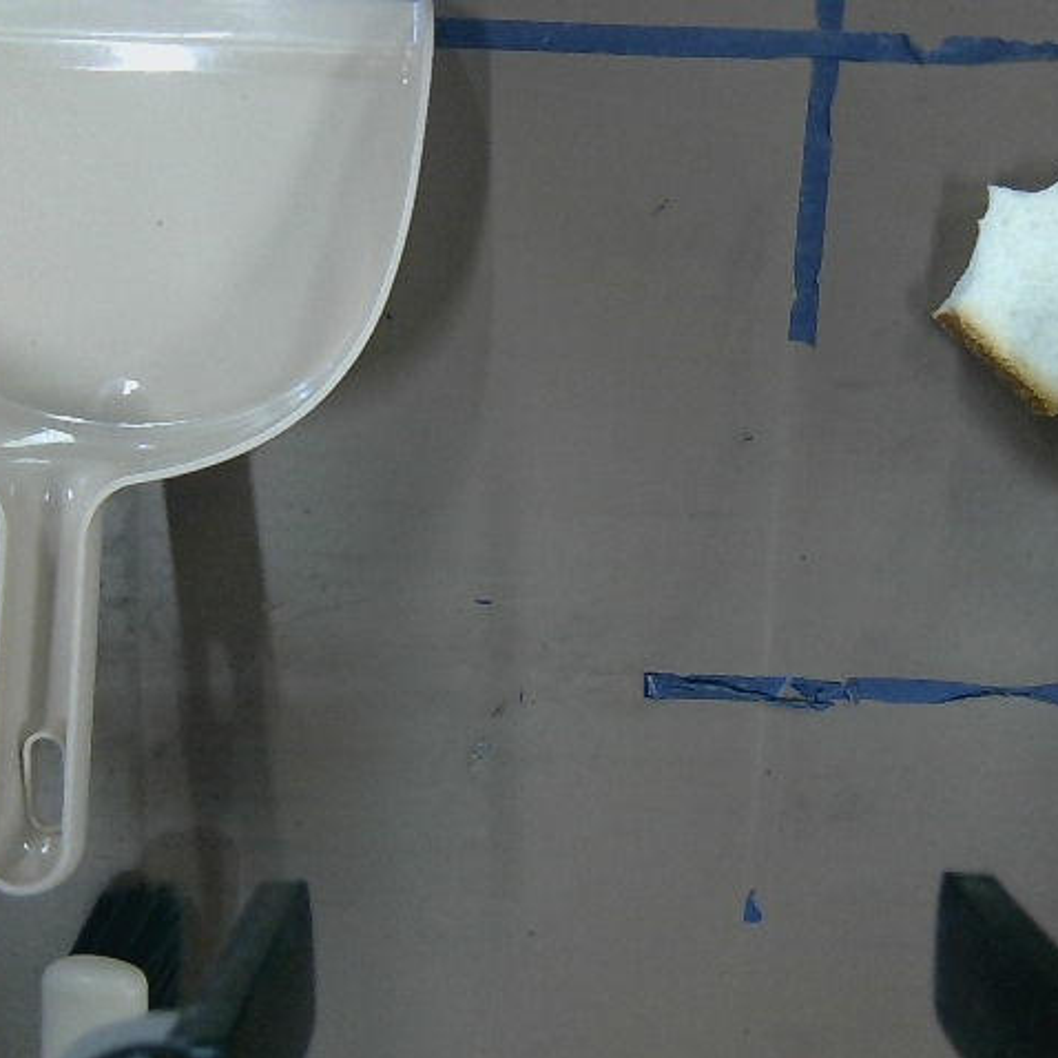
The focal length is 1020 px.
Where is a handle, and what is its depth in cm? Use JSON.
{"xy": [34, 780], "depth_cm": 32.4}
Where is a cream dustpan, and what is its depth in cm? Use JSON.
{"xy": [118, 222], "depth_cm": 37.2}
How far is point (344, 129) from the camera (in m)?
0.366
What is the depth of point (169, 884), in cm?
42.0
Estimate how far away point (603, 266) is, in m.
0.378
